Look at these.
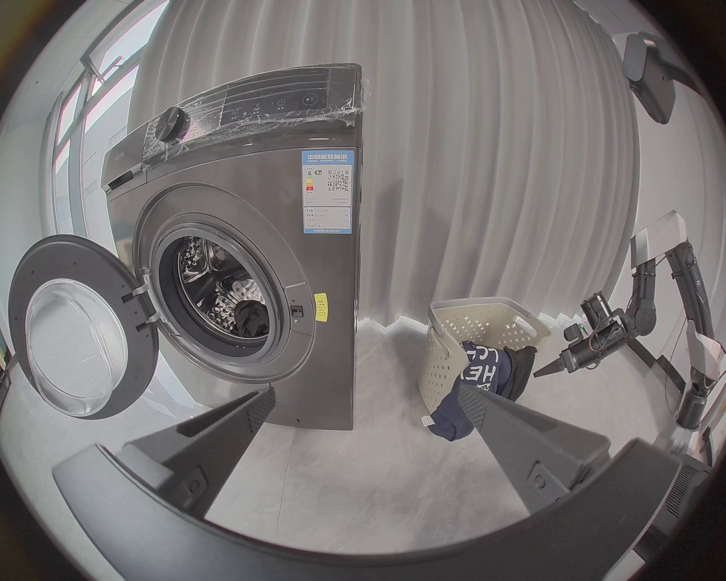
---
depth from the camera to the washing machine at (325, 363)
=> 38.1 cm.
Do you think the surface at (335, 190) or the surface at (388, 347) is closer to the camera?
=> The surface at (335, 190) is in front.
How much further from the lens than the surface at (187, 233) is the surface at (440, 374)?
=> 26.4 cm farther.
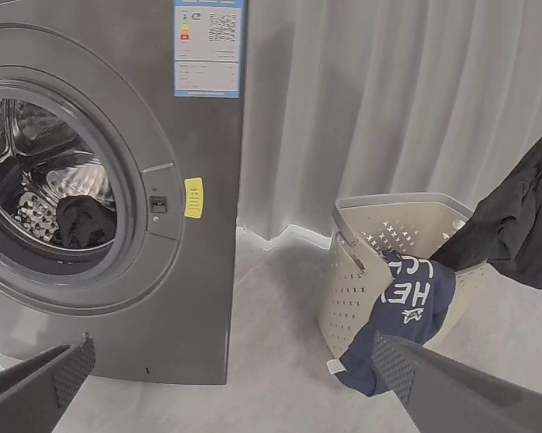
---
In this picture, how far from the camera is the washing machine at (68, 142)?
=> Roughly 55.6 cm.
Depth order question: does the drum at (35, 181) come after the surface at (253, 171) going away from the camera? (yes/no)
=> No.
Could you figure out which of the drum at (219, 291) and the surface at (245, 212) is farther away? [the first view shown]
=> The farther one is the drum at (219, 291).
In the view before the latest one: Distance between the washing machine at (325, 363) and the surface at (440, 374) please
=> Roughly 34.8 cm.
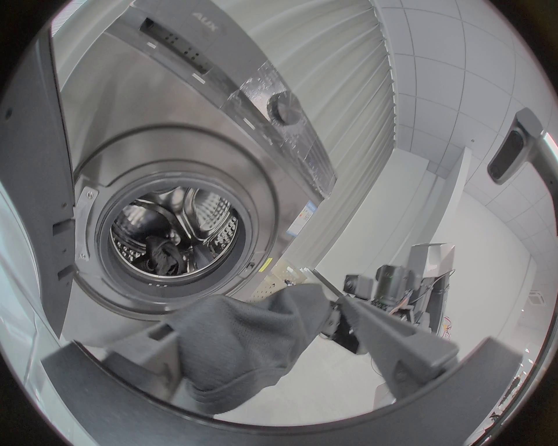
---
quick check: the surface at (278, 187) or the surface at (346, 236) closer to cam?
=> Closer: the surface at (278, 187)
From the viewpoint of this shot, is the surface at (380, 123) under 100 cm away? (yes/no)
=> No.
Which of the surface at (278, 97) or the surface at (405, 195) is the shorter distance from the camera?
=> The surface at (278, 97), I think.
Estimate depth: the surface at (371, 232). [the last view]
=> 223.9 cm or so.
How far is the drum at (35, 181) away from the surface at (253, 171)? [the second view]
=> I get 66.5 cm.
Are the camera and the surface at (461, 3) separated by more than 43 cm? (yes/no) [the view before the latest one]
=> Yes.
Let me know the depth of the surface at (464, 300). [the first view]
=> I'd say 62.2 cm.
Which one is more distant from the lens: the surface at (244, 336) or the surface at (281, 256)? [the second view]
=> The surface at (281, 256) is more distant.
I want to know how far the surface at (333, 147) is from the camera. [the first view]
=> Depth: 21.1 cm.
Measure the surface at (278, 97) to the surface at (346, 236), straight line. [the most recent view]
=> About 254.5 cm, straight-line.
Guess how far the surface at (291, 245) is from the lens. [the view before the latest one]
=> 111.1 cm or so.
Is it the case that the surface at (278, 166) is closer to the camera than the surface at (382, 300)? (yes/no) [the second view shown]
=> No.
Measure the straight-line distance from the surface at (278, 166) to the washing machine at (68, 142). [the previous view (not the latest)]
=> It comes to 60.6 cm.
